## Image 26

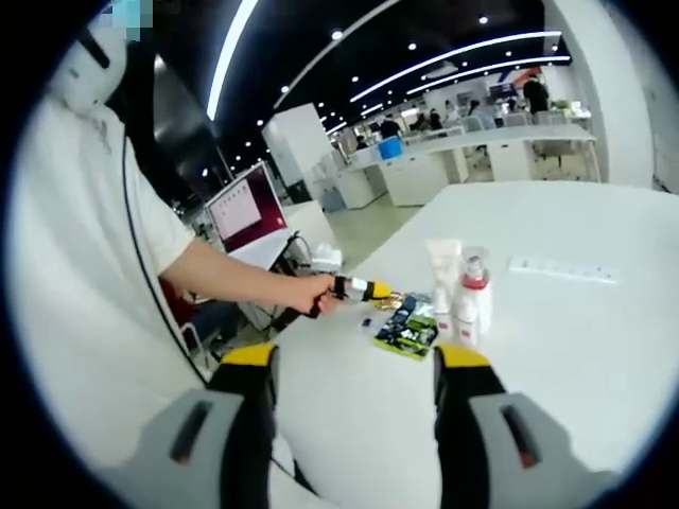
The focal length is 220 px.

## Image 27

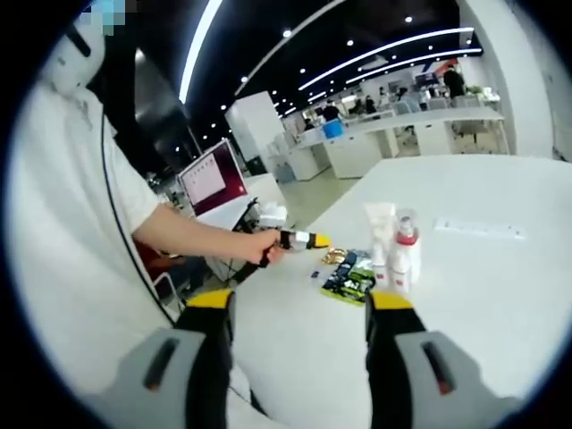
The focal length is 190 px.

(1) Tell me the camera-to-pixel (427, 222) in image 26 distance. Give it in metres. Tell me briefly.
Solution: Estimated at 0.829 m.
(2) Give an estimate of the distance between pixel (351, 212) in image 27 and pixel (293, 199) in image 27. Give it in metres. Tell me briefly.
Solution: 2.891 m or so.
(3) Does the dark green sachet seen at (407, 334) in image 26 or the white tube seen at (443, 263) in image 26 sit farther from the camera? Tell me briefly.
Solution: The dark green sachet sits farther back.
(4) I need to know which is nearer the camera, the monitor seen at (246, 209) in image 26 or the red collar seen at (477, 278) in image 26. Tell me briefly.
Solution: The red collar is the nearer one.
